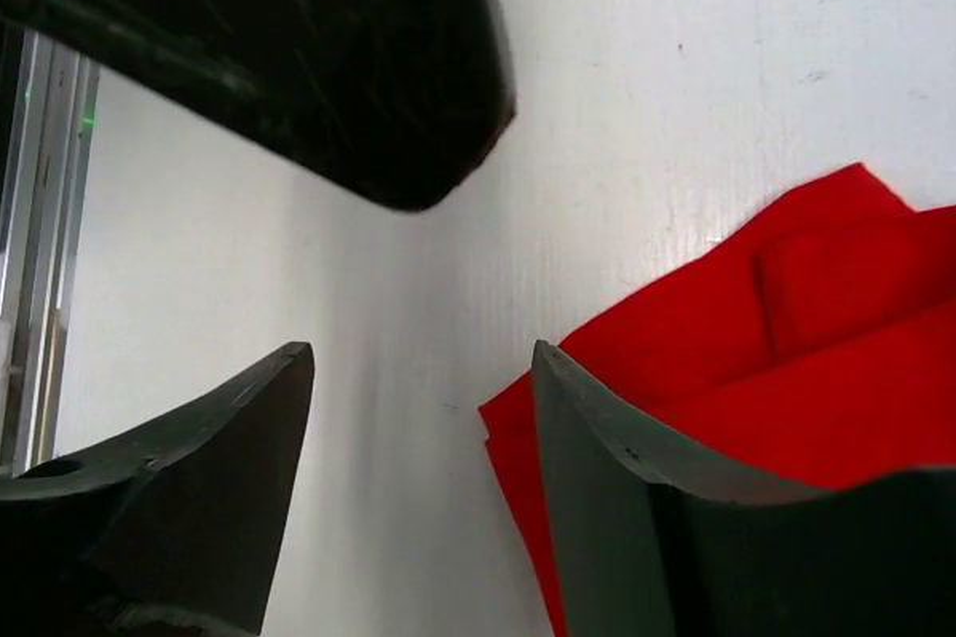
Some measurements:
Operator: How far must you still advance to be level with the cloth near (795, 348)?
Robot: ~2.9 centimeters.
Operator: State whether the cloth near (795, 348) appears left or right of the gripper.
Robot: Right.
